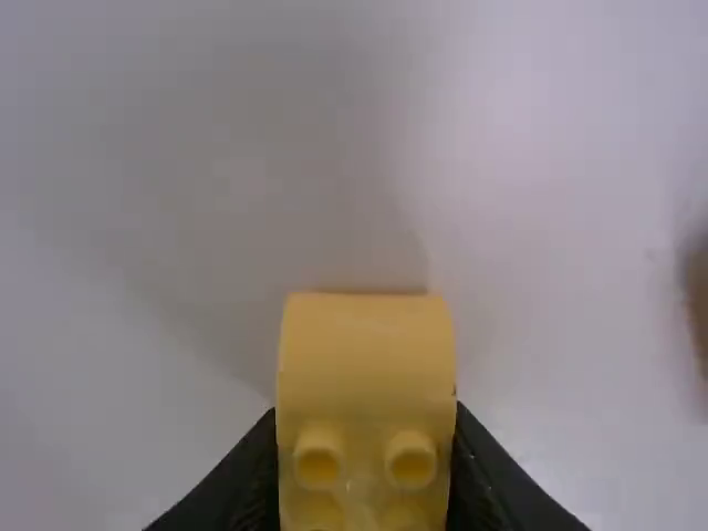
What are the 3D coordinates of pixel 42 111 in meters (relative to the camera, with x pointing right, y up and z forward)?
(-0.060, 0.029, 0.079)

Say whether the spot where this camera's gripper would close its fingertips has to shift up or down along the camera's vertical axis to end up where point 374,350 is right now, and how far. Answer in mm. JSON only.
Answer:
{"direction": "up", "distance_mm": 21}

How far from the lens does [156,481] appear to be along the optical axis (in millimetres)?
112

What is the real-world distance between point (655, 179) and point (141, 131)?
10.2cm

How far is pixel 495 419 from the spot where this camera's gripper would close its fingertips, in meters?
0.035

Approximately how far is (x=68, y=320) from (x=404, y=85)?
3.43 inches

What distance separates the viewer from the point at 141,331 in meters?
0.096

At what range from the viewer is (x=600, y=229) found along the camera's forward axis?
0.091 m

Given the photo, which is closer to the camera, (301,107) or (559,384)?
(301,107)

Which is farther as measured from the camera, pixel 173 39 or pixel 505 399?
pixel 505 399

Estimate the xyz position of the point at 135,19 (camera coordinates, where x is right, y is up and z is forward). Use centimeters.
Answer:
(-4.0, 4.4, 7.5)

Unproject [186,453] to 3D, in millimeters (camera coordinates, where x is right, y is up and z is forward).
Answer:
(-45, -47, 109)

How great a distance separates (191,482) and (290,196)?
8.1 cm

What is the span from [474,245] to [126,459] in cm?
10.1

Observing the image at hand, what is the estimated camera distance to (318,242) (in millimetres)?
90

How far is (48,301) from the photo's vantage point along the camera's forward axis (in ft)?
0.305

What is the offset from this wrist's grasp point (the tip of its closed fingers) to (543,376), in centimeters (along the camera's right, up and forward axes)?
(4.3, 0.9, 0.9)

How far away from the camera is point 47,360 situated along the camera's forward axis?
98 mm

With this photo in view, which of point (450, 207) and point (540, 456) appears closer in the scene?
point (450, 207)

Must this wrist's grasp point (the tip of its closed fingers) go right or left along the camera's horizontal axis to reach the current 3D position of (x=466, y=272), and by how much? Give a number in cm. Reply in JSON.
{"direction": "right", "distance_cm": 2.2}

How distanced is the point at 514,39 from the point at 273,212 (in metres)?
0.056

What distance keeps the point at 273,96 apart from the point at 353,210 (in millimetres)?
26

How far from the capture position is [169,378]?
101mm

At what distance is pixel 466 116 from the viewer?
8.2 cm

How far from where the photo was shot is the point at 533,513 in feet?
0.175
